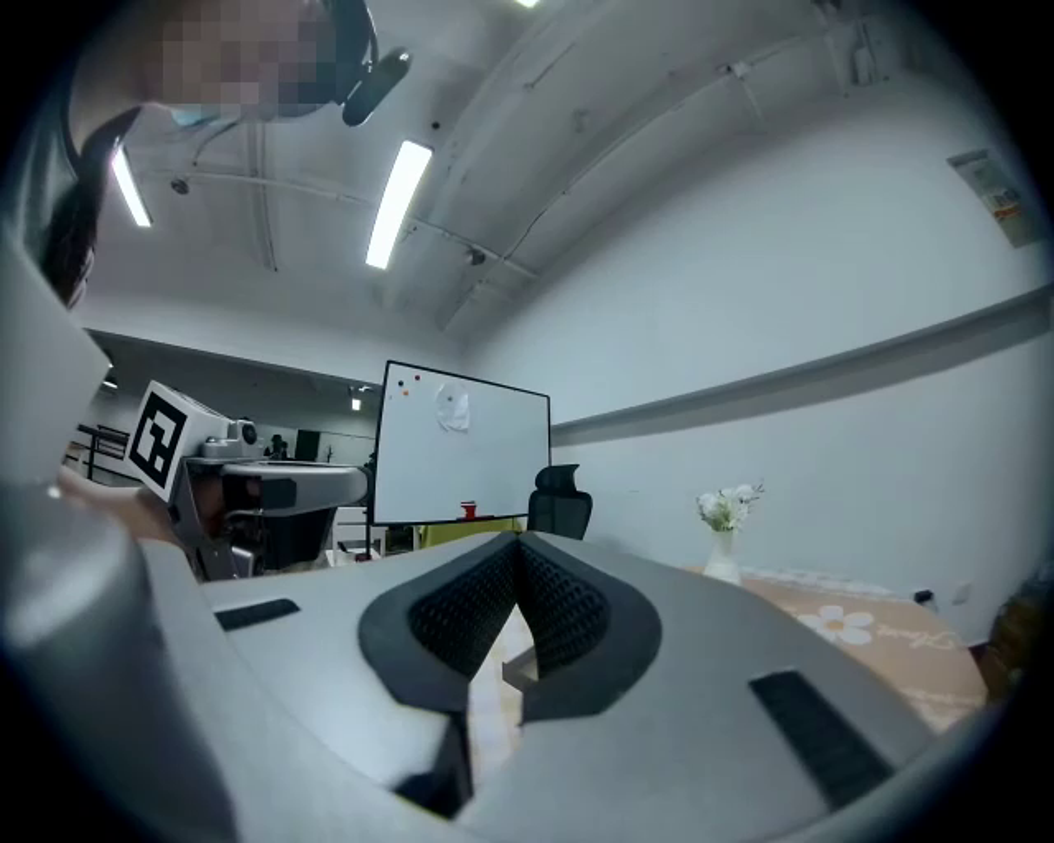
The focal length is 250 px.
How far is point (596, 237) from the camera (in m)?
1.77
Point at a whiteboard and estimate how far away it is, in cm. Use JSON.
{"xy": [430, 466], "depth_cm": 134.0}
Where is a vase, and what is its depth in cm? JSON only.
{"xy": [722, 567], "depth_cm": 44.7}
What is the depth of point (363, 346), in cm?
277.5
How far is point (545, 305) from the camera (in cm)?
221.8
